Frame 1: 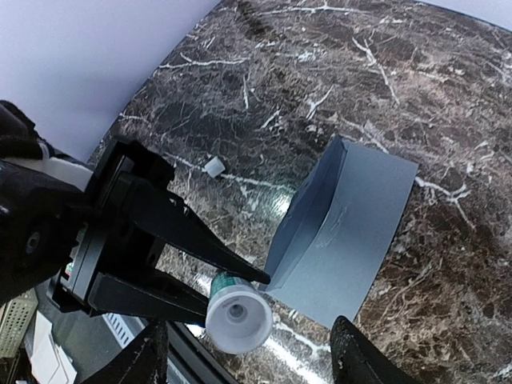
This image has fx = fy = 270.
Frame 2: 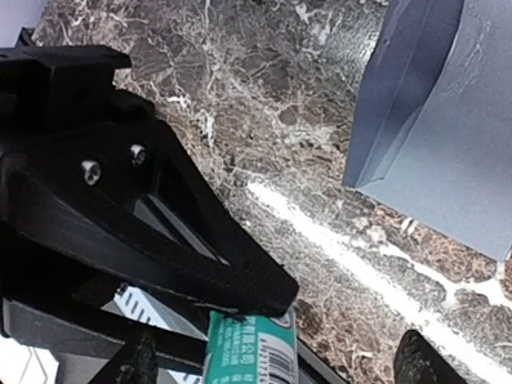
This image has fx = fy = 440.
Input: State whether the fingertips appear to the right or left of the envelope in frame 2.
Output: left
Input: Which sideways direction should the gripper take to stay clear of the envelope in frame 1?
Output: left
